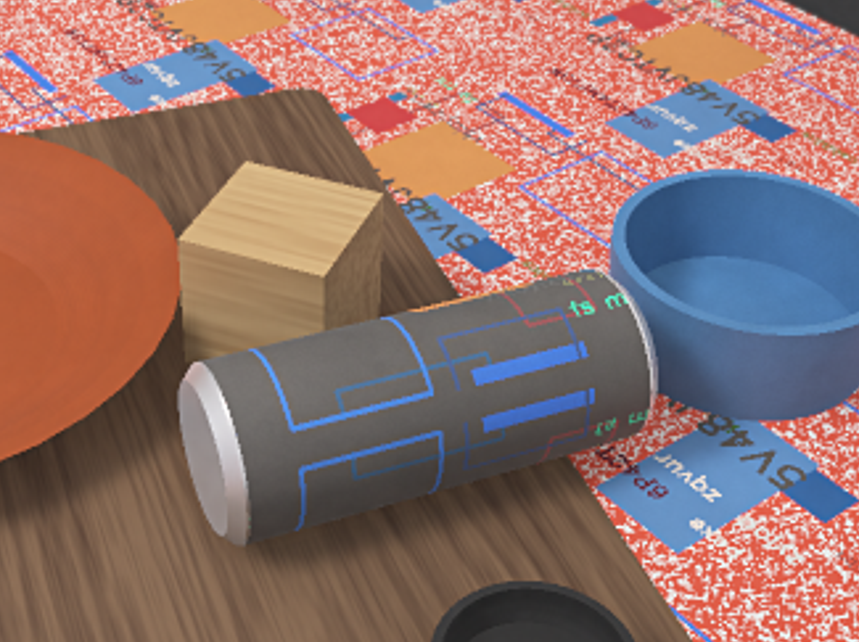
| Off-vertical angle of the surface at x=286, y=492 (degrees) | 9 |
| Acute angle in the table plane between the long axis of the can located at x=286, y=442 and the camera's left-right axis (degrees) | 24 |
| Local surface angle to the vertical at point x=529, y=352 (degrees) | 56 |
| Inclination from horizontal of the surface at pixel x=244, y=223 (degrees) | 0 |
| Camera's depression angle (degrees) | 38 |
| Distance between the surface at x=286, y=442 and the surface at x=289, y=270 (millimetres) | 72 |
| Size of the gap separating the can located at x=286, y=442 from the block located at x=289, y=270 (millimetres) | 12 |
